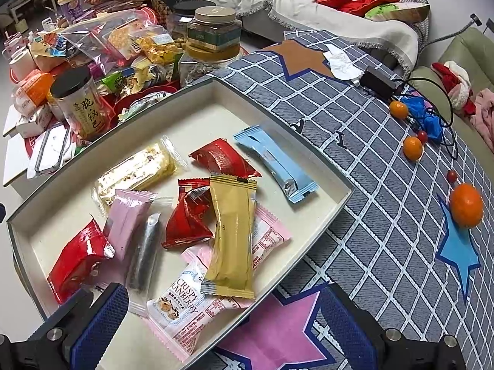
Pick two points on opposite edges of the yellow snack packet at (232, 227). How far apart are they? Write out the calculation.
True size ~ 9.3 cm
Edges: (227, 296), (237, 177)
Apparent size = sqrt((237 - 227)**2 + (296 - 177)**2) = 119 px
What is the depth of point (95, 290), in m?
0.174
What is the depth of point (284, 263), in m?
0.196
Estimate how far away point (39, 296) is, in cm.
14.5
